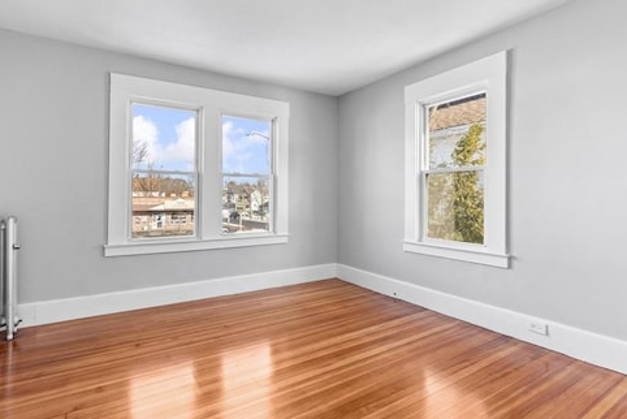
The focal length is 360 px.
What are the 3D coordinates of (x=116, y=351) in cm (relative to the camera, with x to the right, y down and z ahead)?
(-148, 106, 264)

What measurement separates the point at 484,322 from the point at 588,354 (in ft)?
2.49

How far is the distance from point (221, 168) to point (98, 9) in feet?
6.26

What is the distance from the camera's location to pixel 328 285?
4683 millimetres

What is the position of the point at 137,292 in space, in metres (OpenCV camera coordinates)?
(-1.80, 0.84, 3.60)

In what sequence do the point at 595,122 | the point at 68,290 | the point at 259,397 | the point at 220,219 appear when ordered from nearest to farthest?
the point at 259,397, the point at 595,122, the point at 68,290, the point at 220,219

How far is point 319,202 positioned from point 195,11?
288cm

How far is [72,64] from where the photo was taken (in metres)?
3.21

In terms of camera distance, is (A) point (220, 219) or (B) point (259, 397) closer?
(B) point (259, 397)

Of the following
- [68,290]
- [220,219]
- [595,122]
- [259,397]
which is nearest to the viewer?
[259,397]

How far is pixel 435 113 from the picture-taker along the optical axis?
150 inches

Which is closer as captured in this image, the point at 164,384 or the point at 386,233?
the point at 164,384

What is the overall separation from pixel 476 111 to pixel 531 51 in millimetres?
640

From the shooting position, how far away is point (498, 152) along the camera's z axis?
122 inches

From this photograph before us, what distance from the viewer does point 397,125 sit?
4.14m

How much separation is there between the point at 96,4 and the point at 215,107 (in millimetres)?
1569

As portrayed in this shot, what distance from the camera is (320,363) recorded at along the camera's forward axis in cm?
253

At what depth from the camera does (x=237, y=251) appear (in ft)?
14.0

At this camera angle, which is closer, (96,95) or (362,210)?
(96,95)

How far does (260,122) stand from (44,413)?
11.4 ft

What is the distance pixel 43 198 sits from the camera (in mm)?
3137

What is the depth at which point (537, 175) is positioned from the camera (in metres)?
2.88

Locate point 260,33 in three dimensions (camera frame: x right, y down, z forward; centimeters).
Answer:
(-47, -155, 305)
